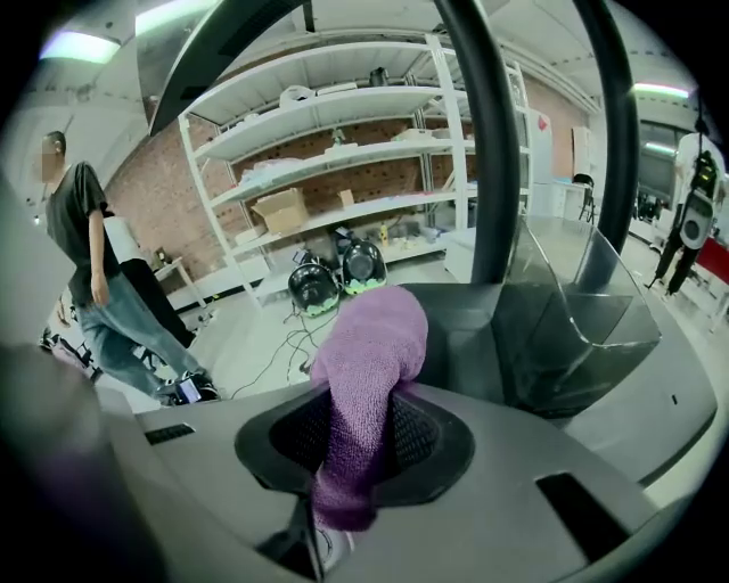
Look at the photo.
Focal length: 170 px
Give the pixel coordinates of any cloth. 367,377
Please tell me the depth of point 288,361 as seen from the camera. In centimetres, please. Approx. 94.6 cm.
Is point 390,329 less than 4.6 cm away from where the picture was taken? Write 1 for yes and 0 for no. 0
